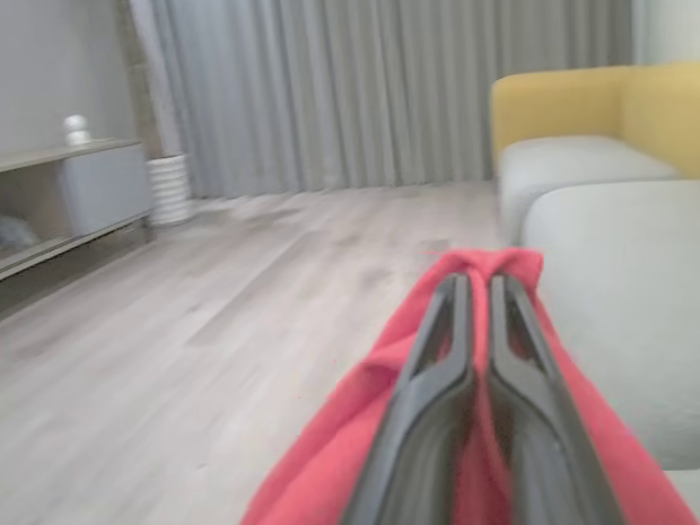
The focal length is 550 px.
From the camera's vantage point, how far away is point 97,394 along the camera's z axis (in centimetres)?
151.2

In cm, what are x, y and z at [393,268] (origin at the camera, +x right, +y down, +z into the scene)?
(16.7, 2.0, 211.2)

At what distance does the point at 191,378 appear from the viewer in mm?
1515

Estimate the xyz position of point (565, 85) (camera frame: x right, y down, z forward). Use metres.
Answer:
(1.071, -0.903, 2.607)

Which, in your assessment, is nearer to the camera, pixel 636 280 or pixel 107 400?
pixel 636 280

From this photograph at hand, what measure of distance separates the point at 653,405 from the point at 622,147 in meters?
1.795

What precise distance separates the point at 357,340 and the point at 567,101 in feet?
5.971

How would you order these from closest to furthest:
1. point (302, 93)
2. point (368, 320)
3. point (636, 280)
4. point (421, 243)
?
1. point (636, 280)
2. point (368, 320)
3. point (421, 243)
4. point (302, 93)

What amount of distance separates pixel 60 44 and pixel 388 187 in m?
1.856

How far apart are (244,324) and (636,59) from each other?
2.890 m

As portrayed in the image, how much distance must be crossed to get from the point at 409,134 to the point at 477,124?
0.453 metres

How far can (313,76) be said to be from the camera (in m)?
3.655

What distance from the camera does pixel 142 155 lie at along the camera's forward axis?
2912 mm

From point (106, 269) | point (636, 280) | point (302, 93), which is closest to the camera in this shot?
point (636, 280)

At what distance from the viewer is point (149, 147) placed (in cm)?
327.4

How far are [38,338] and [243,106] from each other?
2.255m

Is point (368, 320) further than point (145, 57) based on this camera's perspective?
No

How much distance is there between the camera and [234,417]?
129.8 centimetres

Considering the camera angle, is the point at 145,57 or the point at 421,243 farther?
the point at 145,57

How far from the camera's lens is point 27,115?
270.3 centimetres

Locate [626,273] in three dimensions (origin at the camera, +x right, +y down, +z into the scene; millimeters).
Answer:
(429, 19, 797)

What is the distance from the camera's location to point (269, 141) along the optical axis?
12.595 feet

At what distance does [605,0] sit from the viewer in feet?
10.271
